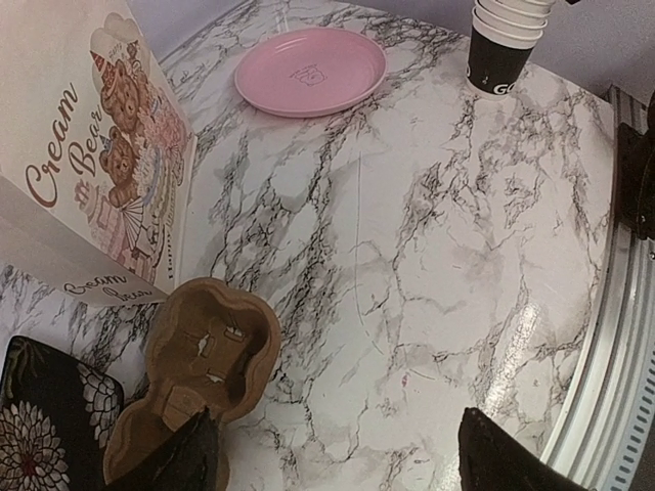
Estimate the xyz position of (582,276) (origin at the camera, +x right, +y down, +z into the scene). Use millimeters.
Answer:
(254, 25, 290)

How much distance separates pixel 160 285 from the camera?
27.4 centimetres

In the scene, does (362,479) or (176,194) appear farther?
(176,194)

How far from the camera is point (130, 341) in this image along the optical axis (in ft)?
0.955

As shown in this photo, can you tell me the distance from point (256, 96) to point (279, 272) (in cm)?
23.9

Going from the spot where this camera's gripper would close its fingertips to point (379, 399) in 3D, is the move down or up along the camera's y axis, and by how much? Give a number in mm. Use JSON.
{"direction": "down", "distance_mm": 66}

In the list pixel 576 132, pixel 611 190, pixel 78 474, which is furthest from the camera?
pixel 576 132

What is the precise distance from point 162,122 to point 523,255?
0.378 metres

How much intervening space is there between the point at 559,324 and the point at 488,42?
314 mm

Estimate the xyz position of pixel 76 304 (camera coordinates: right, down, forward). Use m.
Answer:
(-0.289, 0.058, 0.310)

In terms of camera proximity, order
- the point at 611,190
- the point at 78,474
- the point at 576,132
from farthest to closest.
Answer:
the point at 576,132, the point at 611,190, the point at 78,474

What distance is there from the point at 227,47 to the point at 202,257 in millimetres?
380

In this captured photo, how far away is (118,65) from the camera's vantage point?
21.4 centimetres

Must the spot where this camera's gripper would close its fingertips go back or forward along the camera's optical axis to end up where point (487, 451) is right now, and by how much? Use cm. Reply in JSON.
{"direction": "back", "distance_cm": 2.3}

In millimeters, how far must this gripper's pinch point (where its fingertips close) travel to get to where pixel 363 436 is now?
184

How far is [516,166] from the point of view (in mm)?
349

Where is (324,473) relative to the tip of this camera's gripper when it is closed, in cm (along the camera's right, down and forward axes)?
(-0.8, 12.3, 14.5)

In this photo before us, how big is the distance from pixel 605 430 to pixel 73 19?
1.798ft

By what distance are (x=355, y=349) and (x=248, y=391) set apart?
9.6cm

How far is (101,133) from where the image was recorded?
0.656 feet

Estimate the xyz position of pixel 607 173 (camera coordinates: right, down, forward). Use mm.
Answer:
(352, -102, 341)

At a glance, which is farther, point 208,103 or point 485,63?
point 208,103

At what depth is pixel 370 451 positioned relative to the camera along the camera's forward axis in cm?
24.4

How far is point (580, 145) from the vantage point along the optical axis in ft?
1.182

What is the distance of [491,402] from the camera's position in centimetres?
25.2

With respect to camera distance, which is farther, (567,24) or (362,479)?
(567,24)

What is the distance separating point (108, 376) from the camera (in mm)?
250
